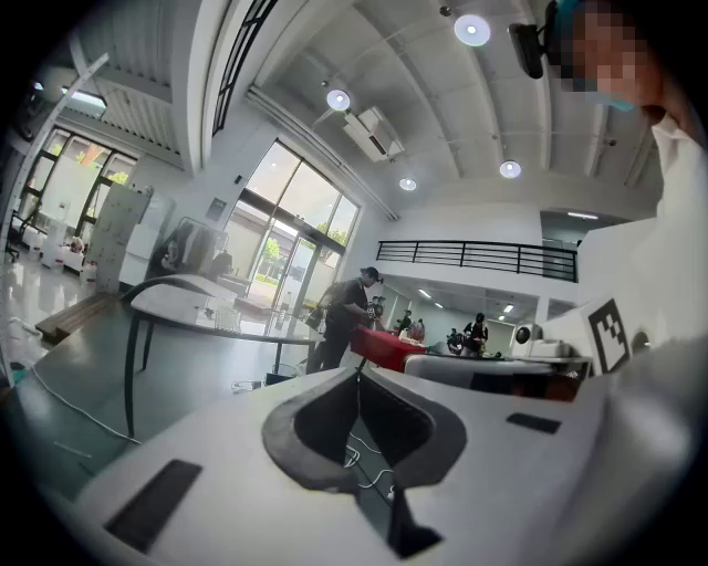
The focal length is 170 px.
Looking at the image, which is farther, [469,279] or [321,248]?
[321,248]

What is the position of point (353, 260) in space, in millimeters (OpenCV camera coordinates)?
(-97, -828, 5613)

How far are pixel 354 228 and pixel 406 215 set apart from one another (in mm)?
2133

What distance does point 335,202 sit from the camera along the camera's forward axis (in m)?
5.219

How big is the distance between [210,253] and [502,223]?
7022mm

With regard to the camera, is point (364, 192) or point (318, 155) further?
point (364, 192)

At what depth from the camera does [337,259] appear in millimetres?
5578

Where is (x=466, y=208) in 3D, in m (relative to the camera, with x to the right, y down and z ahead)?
(3.499, -2.439, 4.497)

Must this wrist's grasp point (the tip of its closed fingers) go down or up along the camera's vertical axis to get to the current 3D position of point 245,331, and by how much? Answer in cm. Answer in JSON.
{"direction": "down", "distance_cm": 19.0}

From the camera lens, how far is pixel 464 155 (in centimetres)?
380.9

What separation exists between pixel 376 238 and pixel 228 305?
5.804 meters

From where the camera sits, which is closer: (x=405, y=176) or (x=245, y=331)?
(x=245, y=331)

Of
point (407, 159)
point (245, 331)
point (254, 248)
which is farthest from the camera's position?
point (407, 159)

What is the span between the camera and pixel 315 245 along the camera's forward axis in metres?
4.940

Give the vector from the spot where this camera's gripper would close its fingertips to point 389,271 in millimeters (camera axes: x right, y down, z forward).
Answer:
(1122, -502, 5429)

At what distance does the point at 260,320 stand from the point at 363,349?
1361 mm

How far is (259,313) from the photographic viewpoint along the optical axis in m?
1.179

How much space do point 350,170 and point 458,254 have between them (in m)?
4.048

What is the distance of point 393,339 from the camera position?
2024mm

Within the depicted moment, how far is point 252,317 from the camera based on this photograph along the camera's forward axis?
1049 mm

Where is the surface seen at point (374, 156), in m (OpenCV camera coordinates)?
(0.527, -3.746, 4.154)

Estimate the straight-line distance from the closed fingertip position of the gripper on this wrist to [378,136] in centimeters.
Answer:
467.5

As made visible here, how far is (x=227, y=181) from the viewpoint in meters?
2.743

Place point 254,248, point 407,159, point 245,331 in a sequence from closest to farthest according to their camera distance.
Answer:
point 245,331
point 254,248
point 407,159

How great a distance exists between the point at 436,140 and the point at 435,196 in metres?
1.978

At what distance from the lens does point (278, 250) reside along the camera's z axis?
4191 mm

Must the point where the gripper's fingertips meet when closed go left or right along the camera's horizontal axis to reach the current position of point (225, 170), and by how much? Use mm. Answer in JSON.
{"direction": "left", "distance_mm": 2841}
